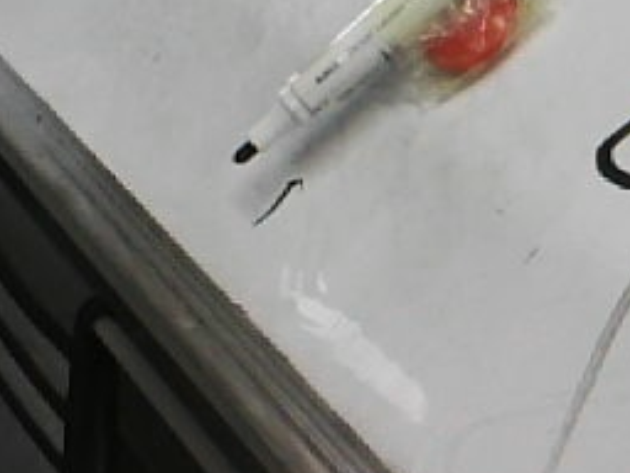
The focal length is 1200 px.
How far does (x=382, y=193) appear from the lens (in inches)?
13.26

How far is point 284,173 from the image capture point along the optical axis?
358 millimetres

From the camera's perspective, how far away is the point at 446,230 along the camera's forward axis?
0.321 m

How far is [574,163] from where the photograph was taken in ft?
1.012

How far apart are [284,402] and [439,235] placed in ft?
0.200

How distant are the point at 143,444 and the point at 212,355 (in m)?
0.202

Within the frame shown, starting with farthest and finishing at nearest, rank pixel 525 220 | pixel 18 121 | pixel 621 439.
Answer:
pixel 18 121 > pixel 525 220 > pixel 621 439

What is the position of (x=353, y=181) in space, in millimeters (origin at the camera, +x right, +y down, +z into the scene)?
(11, -16, 344)

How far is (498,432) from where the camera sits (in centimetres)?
29.2

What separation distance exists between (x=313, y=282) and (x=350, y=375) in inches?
1.26

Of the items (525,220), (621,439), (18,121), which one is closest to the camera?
(621,439)

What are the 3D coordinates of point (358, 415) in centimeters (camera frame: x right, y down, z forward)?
(1.1, 4.7, 31.4)

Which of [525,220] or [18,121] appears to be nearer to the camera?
[525,220]

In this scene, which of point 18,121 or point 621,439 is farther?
point 18,121

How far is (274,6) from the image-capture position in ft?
1.269

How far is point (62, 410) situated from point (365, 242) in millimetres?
271

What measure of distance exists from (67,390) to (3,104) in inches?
6.30

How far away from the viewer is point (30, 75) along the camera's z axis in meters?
0.439

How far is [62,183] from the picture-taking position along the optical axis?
0.399m

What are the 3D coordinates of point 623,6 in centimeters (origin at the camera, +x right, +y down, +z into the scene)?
(8.0, -5.9, 31.9)

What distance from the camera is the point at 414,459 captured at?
0.301 m
